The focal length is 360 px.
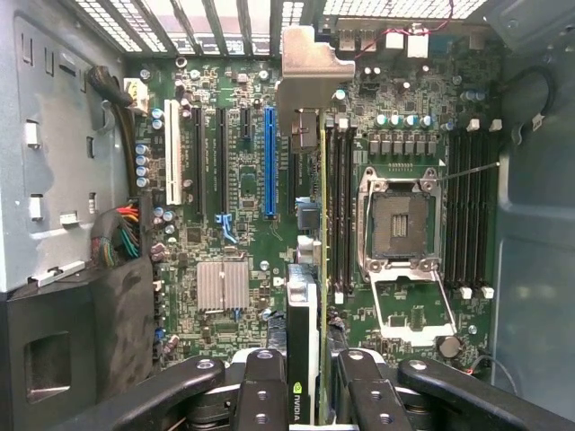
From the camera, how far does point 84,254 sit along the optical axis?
23.1 cm

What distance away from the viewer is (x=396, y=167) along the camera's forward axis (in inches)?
12.32

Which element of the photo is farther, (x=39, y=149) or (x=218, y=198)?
(x=218, y=198)

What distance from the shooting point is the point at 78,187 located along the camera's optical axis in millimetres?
228

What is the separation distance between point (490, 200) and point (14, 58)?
35.7 centimetres

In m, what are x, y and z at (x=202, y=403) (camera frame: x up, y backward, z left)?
(-0.049, -0.093, 0.022)

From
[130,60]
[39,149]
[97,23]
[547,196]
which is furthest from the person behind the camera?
[130,60]

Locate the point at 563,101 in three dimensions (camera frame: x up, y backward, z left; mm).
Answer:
(85, -251, -199)

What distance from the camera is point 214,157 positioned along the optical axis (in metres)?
0.305

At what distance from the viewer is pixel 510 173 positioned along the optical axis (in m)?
0.308

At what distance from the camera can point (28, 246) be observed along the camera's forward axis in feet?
0.584

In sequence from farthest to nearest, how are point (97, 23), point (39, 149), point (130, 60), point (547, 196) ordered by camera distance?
point (130, 60) → point (547, 196) → point (97, 23) → point (39, 149)

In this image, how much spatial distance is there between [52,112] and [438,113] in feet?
0.959

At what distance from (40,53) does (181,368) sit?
0.628 ft

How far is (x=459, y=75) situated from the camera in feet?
1.012

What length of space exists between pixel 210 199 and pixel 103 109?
10.6 cm

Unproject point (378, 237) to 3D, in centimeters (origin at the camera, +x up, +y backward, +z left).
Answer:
(-1.6, -31.5, -8.2)

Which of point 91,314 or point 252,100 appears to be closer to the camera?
point 91,314

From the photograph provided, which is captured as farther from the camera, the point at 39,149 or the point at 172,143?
the point at 172,143

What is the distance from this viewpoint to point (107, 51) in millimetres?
264

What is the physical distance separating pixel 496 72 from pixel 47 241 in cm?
36.8

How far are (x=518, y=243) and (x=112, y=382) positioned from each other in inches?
12.74

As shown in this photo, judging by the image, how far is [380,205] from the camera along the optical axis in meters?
0.313
